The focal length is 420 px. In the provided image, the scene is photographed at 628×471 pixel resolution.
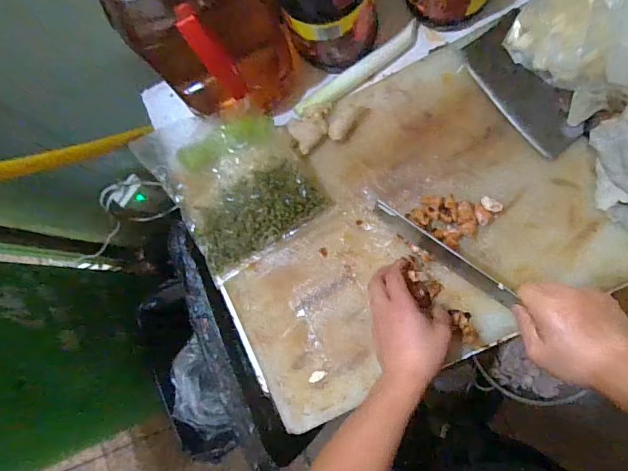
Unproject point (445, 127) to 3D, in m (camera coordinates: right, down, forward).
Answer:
(0.169, -0.136, 0.530)

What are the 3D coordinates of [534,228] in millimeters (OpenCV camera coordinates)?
(271, -9, 488)

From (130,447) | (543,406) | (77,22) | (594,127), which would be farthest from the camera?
(130,447)

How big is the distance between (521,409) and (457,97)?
68.8cm

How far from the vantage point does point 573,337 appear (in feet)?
1.059

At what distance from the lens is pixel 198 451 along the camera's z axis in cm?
87.7

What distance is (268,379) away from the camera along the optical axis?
0.518 m

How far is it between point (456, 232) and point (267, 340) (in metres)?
0.271

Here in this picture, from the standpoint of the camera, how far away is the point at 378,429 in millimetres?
364

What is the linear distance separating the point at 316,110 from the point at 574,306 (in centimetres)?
37.6

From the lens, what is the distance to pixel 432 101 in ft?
1.764

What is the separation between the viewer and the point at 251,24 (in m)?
0.487

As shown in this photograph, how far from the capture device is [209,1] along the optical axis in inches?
16.99

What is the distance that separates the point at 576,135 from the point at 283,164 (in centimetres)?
35.2

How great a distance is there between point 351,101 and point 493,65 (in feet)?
0.598

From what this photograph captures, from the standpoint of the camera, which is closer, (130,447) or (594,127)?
(594,127)

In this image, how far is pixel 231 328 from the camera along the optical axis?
55.8cm

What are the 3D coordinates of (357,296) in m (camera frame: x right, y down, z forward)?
(0.056, 0.078, 0.520)

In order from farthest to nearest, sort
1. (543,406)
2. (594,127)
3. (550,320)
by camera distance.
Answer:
1. (543,406)
2. (594,127)
3. (550,320)

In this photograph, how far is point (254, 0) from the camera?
1.566 feet

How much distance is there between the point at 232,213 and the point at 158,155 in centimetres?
10.8

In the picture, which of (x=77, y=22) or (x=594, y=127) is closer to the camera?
(x=594, y=127)
